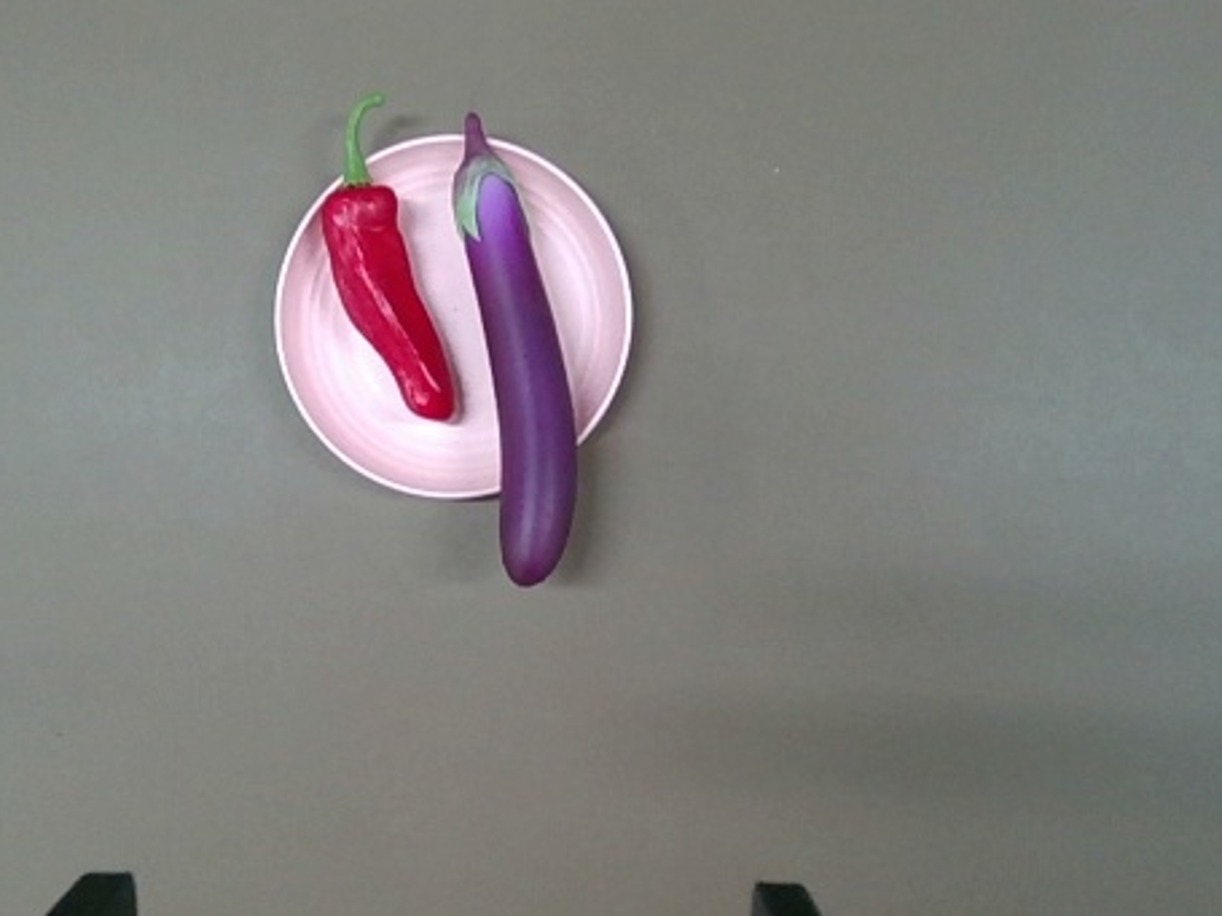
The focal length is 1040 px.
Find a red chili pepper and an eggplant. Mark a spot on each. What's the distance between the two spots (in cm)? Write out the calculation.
Red chili pepper: at (361, 213), depth: about 55.5 cm
Eggplant: at (530, 374), depth: about 53.5 cm
Gap in the image plane: about 12.7 cm
Depth gap = 55.5 - 53.5 = 2.0 cm
Distance = sqrt(gap in the image plane^2 + depth gap^2) = sqrt(12.7^2 + 2.0^2) = 12.9 cm
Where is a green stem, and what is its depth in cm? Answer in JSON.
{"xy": [355, 154], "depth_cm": 55.5}
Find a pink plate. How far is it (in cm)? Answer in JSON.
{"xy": [345, 390], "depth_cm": 59.8}
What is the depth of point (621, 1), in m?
0.58
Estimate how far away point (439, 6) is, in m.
0.59
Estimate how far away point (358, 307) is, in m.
0.56
